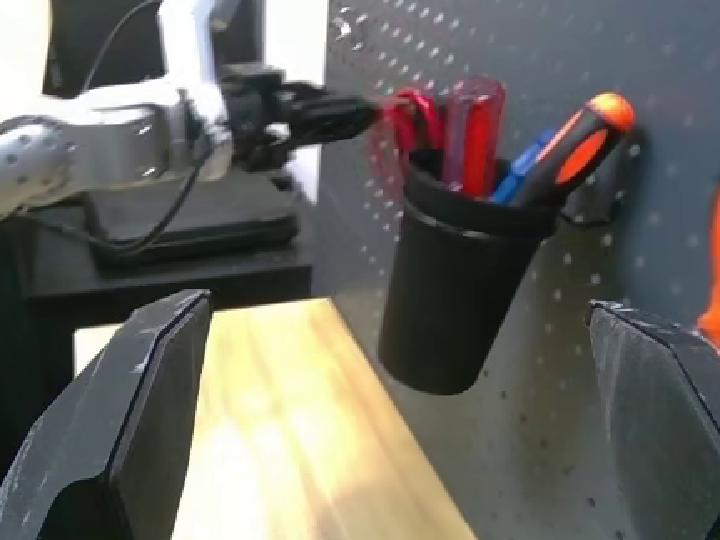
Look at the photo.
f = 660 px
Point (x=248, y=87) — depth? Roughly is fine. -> roughly 40 centimetres
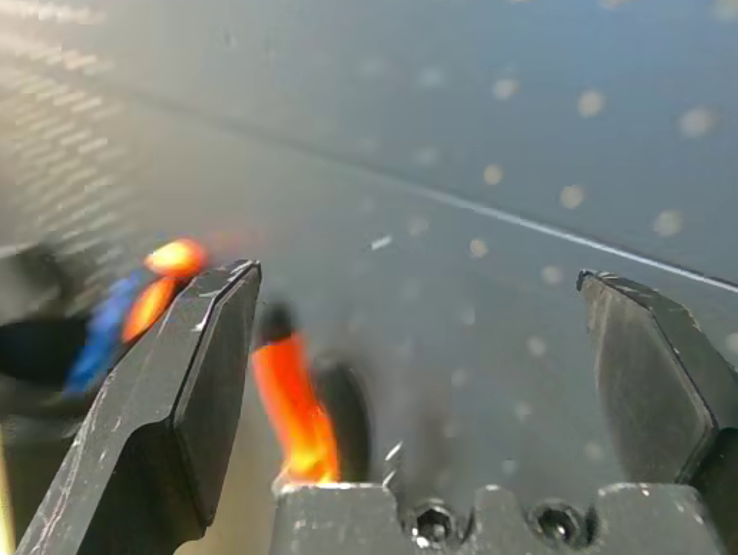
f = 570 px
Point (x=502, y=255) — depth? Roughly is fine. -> roughly 18 centimetres
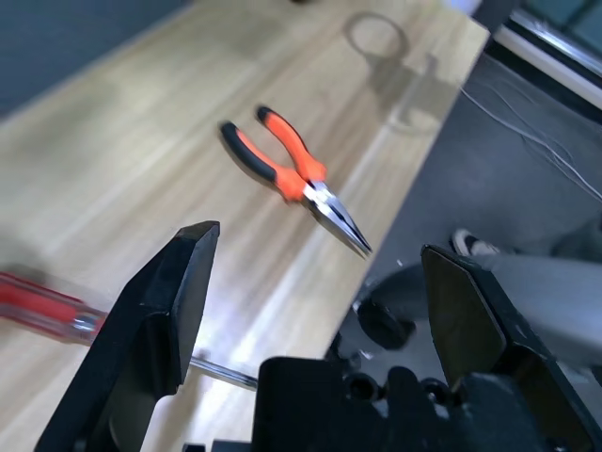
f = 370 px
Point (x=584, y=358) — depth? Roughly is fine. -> roughly 32 centimetres
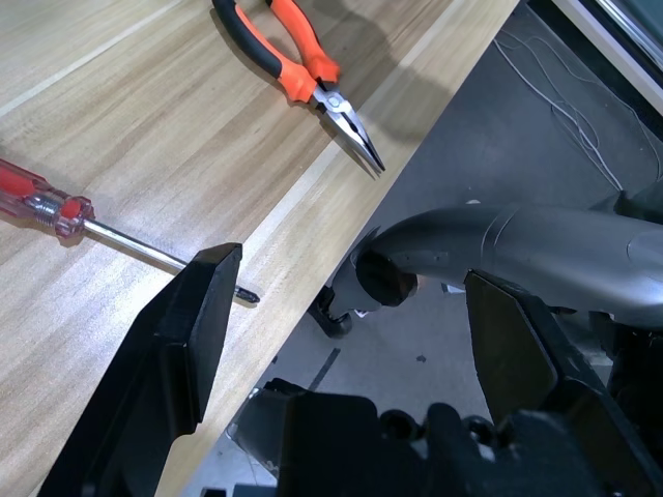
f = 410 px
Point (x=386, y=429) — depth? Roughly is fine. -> roughly 6 centimetres
